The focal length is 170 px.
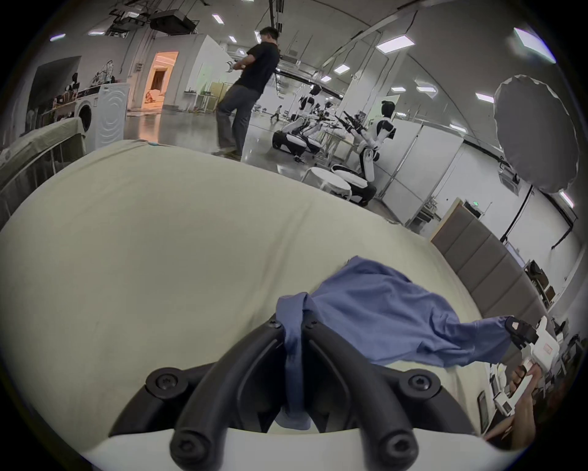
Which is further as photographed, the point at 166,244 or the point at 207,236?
the point at 207,236

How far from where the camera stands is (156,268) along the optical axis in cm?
21.0

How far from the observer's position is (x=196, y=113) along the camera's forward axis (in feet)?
15.029

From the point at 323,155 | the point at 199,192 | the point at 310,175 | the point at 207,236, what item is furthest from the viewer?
the point at 323,155

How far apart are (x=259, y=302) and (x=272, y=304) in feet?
0.067

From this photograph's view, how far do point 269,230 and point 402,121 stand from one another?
4.024 metres

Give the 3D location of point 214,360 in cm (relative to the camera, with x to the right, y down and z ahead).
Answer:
(-9.5, 14.7, 15.8)

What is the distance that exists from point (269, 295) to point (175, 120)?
526.7 cm

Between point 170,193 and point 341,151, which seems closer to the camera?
point 170,193

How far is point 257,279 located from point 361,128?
7.029 ft

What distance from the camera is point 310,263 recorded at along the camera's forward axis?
361mm

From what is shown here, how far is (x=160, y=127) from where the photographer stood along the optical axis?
2.450 meters

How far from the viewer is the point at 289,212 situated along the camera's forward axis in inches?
19.54

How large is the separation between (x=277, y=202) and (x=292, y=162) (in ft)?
8.818

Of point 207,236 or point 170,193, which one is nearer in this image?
point 207,236

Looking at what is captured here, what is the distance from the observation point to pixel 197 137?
2.486 meters

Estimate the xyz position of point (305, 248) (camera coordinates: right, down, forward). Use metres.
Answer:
(0.026, 0.028, 0.396)

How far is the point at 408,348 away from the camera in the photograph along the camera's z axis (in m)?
0.206

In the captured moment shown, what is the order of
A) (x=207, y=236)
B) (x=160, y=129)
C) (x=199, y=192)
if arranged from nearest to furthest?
(x=207, y=236)
(x=199, y=192)
(x=160, y=129)

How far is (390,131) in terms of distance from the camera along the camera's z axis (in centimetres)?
170.8

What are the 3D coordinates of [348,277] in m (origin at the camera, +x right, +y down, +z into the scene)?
(0.102, 0.078, 0.309)

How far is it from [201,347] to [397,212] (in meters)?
3.126

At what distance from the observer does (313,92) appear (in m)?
2.600
